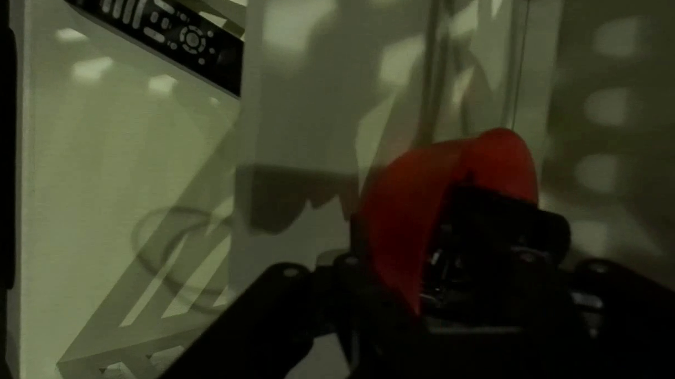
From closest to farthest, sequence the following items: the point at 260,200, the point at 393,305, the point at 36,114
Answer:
the point at 393,305, the point at 260,200, the point at 36,114

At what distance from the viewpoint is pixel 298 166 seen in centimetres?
16.9

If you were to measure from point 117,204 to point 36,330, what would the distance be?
5.30 inches

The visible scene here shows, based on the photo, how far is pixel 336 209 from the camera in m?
0.189

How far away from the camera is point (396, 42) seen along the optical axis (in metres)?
0.203

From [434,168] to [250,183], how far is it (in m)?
0.081

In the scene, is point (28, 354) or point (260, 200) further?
point (28, 354)

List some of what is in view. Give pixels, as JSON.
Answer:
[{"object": "bowl", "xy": [401, 210]}]

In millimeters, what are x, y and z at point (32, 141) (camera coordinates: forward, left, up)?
(369, 273, 43)

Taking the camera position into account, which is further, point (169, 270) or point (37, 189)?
point (169, 270)

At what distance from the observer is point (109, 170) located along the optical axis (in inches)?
16.30

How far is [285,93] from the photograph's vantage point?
0.159 meters

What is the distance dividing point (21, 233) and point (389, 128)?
0.359m

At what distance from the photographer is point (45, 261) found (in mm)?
385

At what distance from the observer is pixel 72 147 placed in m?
0.390

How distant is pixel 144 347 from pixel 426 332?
45.2cm

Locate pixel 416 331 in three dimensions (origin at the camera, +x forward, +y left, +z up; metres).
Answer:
(0.087, -0.017, -0.030)

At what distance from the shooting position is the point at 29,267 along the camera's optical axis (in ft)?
1.238
